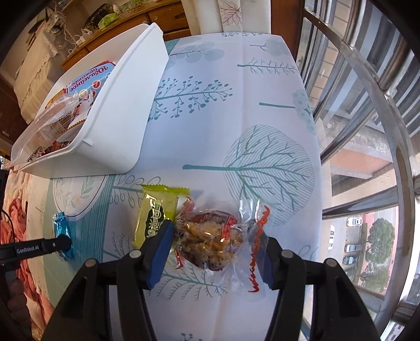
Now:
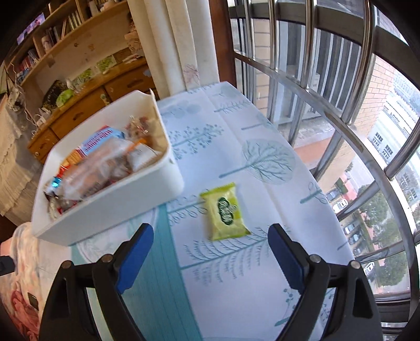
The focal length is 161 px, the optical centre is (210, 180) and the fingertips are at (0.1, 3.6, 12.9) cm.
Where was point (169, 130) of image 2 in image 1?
[169, 76]
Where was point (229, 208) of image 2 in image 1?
[159, 223]
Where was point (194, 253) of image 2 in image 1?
[117, 246]
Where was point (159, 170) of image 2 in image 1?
[76, 152]
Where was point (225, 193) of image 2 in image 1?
[167, 201]
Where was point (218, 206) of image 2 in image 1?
[149, 213]
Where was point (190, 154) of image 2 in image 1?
[170, 116]
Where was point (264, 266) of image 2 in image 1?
[173, 305]
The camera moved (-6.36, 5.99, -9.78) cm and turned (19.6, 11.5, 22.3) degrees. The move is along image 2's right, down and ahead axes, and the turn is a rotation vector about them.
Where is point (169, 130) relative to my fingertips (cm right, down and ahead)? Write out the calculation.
Match in image 1: (169, 76)
Lens distortion: too large to triangulate
Estimated depth ≈ 31.7 cm
Right of the camera ≈ -8.5 cm
Down from the camera ≈ -10.5 cm
From the fingertips = (right, down, depth) − fingertips = (-8.5, -10.5, 31.7) − (0.1, 3.6, 12.9) = (-8.6, -14.1, 18.8) cm
Between the fingers? no
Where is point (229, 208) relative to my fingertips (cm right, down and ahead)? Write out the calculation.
Match in image 1: (159, 223)
Lens distortion: small
Corrected for the turn = (159, 223) rotated by (-19.6, -11.5, -22.3) degrees = (146, 327)
Shift in y = 327 − 208 = 119 px
Pixels from centre = 327 − 180 = 147 px
Depth = (focal length × move down − pixels from centre × move ahead) ÷ shift = (161 × 5.99 − 147 × (-9.78)) ÷ 119 = (964.39 − (-1437.66)) ÷ 119 = 2402.05 ÷ 119 = 20.2 cm
Right of the camera = (x − centre x) × depth ÷ focal length = (229 − 210) × 20.2 ÷ 161 = 2.4 cm
Down from the camera = (y − centre y) × depth ÷ focal length = (208 − 180) × 20.2 ÷ 161 = 3.5 cm
From the fingertips = (right, down, depth) − fingertips = (2.4, 3.5, 20.2) − (0.1, 3.6, 12.9) = (2.3, -0.1, 7.3) cm
Between the fingers? no
